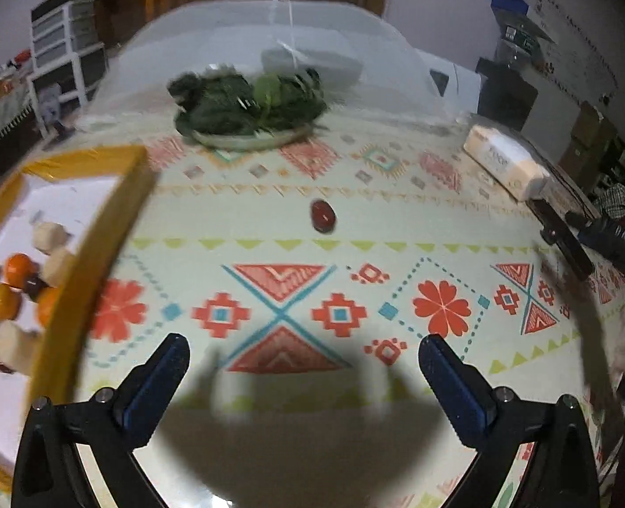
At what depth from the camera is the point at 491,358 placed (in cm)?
16.6

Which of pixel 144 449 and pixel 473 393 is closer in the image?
pixel 473 393

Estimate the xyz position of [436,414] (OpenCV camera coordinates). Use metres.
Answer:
(0.080, 0.102, 0.138)

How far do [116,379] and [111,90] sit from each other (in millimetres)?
483

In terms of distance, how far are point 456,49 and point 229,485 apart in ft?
5.956

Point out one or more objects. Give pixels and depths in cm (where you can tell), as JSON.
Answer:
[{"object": "yellow-rimmed white tray", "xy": [100, 239], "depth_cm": 15.3}, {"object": "mesh food cover", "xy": [263, 36]}, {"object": "tissue pack", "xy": [504, 162], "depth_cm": 32.1}]

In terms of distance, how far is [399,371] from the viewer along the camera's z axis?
0.156m

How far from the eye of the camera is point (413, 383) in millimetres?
151

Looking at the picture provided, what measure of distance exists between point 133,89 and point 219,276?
1.428 ft

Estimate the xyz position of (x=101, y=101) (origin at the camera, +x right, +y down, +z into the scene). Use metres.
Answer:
(-0.376, -0.276, 0.318)

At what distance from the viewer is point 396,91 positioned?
1.287ft

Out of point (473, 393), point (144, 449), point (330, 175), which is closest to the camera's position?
point (473, 393)

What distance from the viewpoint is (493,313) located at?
0.193 meters

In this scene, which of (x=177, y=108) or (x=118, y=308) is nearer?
(x=118, y=308)

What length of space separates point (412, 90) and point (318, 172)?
0.280 meters

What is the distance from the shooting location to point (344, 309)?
0.594 ft

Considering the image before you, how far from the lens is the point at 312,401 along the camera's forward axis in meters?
0.139

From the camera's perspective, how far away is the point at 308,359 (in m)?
0.156
